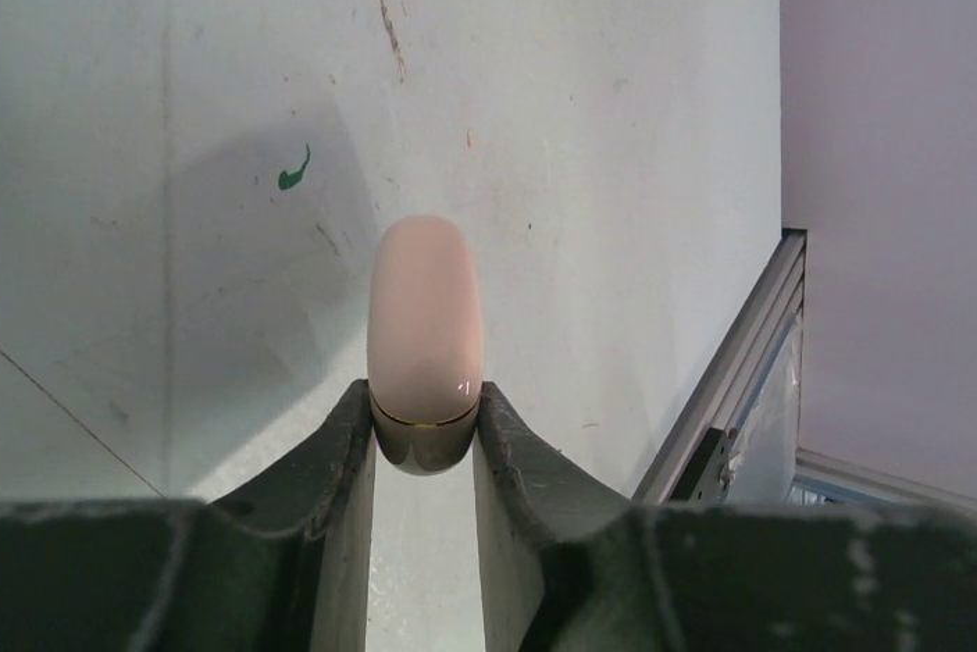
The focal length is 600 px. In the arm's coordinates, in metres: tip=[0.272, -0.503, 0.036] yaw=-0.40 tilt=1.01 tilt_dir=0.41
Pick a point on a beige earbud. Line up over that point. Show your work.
Beige earbud: at (424, 339)
Where the gripper would land: (362, 370)
Gap right in the image: about -0.023 m (measured in the arm's xy plane; from this camera angle, the point appears right of the landing spot)
Gap up in the image: about 0.021 m
Image right, in the arm's axes = (cos(yaw), sin(yaw)) = (cos(-0.40), sin(-0.40)) = (0.921, -0.389)
Image up, in the arm's axes = (-sin(yaw), cos(yaw)) = (0.389, 0.921)
Move = gap right * image right + gap up * image up = -0.023 * (0.921, -0.389) + 0.021 * (0.389, 0.921) = (-0.013, 0.028) m
Target = tip + move = (0.272, -0.503) + (-0.013, 0.028) = (0.259, -0.475) m
Length of the move = sqrt((-0.013)^2 + 0.028^2) = 0.031 m
Lined up already (within 0.02 m)? 0.031 >= 0.02, so no
